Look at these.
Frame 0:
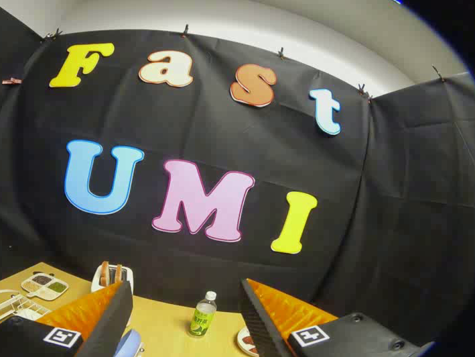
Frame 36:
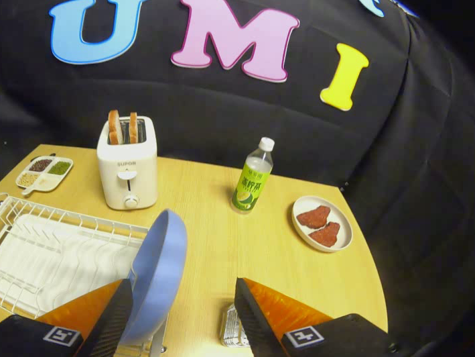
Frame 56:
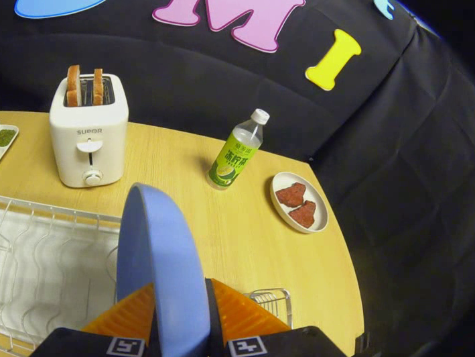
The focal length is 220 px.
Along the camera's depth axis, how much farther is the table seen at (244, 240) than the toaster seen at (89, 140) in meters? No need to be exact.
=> 0.15 m
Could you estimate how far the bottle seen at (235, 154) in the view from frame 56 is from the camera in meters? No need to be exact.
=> 0.40 m
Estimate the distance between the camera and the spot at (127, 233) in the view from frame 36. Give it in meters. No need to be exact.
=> 0.36 m
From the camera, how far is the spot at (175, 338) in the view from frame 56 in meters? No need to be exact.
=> 0.06 m
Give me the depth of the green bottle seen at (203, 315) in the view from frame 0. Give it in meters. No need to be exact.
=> 0.48 m
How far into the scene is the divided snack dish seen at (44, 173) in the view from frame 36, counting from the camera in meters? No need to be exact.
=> 0.42 m
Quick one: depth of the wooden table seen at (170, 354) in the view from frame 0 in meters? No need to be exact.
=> 0.37 m
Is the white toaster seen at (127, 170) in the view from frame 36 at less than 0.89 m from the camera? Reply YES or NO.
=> YES
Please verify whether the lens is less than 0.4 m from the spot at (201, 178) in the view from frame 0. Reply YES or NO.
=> NO
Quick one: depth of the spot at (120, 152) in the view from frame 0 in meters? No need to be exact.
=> 0.74 m
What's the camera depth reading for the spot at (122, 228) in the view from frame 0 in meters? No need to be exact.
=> 0.72 m
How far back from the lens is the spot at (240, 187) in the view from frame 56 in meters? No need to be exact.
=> 0.50 m
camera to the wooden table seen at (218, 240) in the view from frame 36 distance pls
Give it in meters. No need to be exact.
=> 0.42 m
